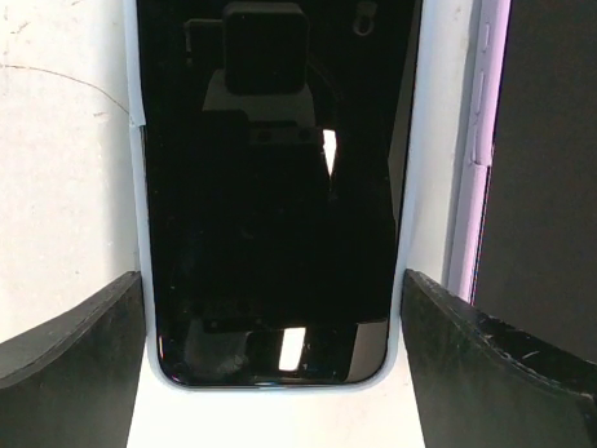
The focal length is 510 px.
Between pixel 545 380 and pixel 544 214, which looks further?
pixel 544 214

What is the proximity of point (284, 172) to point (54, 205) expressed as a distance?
0.067 meters

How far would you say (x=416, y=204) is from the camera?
15.3 cm

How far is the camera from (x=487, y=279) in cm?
15.6

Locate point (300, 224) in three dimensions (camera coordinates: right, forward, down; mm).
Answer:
(0, 139, 0)

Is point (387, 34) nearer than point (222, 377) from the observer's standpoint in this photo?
Yes

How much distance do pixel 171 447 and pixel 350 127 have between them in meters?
0.123

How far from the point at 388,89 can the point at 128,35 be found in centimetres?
6.7

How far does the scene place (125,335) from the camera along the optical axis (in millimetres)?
94

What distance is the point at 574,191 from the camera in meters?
0.150

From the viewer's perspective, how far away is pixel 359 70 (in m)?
0.130

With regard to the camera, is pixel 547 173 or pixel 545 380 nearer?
pixel 545 380

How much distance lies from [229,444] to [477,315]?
0.110m

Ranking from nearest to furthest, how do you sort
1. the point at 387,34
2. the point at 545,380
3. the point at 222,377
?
the point at 545,380 → the point at 387,34 → the point at 222,377

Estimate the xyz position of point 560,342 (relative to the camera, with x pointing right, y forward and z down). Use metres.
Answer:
(0.085, 0.166, 0.039)

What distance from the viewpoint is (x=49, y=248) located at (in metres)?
0.145

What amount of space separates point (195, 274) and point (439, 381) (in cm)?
7.8

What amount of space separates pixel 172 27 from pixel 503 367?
0.103 meters

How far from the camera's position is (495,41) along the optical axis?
0.136 m

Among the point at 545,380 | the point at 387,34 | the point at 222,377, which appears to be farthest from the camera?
the point at 222,377

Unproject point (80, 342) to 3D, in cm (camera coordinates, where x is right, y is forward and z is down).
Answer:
(-4.0, 9.1, 2.2)

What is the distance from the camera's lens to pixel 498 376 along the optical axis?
0.241ft

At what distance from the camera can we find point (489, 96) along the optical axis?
14.0cm
